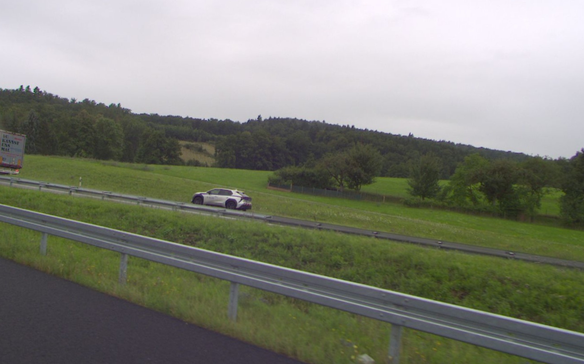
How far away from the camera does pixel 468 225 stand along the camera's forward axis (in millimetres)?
43792

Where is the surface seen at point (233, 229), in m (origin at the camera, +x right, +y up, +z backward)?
(-1.40, -1.08, -10.32)

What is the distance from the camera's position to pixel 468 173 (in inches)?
2223

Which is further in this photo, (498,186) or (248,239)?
(498,186)

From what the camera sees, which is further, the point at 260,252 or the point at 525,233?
the point at 525,233

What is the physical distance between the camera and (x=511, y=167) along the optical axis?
2270 inches

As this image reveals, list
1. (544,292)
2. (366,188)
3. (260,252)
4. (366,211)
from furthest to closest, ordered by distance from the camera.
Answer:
(366,188) → (366,211) → (260,252) → (544,292)

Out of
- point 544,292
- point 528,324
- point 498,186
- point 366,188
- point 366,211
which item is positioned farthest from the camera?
point 366,188

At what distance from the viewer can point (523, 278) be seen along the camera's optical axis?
26.6ft

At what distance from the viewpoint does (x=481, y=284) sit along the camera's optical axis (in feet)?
25.6

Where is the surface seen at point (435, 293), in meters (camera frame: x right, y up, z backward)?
(2.41, -1.82, -7.69)

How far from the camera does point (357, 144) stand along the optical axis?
194ft

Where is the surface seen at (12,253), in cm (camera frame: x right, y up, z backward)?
(-483, -118, -712)

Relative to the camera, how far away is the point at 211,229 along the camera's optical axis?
405 inches

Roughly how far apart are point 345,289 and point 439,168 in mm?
54827

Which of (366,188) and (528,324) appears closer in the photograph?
(528,324)

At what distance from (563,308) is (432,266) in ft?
6.61

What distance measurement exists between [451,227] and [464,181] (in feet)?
73.7

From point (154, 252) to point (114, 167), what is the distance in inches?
1968

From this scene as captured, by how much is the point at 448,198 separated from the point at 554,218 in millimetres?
15269

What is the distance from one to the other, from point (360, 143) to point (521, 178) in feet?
61.9

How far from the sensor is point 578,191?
2247 inches

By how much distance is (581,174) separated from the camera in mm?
57945
